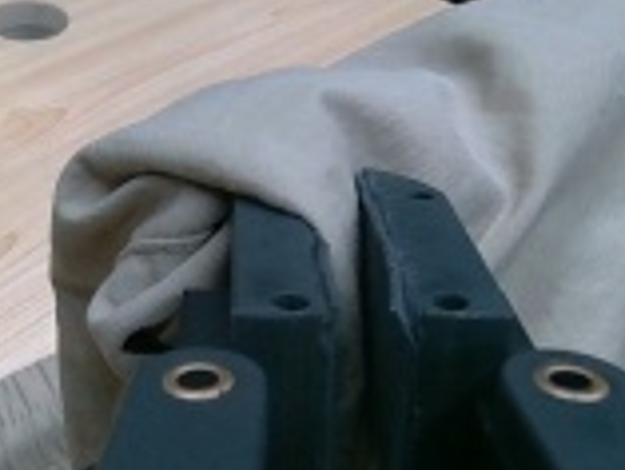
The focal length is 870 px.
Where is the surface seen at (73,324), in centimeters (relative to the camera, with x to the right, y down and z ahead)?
(-3.5, 1.3, 12.5)

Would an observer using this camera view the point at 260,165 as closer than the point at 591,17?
Yes

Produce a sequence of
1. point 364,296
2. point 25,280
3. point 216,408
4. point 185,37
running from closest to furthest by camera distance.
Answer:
point 216,408 → point 364,296 → point 25,280 → point 185,37

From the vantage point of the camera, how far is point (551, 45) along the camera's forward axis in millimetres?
158

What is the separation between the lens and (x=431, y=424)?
0.081 m

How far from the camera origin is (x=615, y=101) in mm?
164

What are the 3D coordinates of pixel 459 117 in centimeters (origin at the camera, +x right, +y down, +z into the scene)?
(2.3, -1.9, 13.9)

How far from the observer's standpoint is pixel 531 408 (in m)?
0.070

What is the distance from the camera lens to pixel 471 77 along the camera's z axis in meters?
0.153

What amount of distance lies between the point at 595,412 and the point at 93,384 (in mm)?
74

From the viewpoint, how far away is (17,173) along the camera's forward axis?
1.344 feet

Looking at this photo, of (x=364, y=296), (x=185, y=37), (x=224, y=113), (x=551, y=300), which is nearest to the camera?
(x=364, y=296)

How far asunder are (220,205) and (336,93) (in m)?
0.026

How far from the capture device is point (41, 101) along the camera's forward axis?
0.457 metres

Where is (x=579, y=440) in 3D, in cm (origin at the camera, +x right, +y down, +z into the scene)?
(2.0, 1.5, 6.6)

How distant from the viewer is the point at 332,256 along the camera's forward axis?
99 millimetres

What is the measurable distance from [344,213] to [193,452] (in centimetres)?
4.9

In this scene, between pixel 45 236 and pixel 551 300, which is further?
pixel 45 236

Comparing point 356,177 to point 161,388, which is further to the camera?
point 356,177

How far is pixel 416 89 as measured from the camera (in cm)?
13.4

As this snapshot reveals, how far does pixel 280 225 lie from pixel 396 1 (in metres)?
0.543

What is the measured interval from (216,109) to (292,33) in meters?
0.450

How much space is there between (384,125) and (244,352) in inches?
2.07
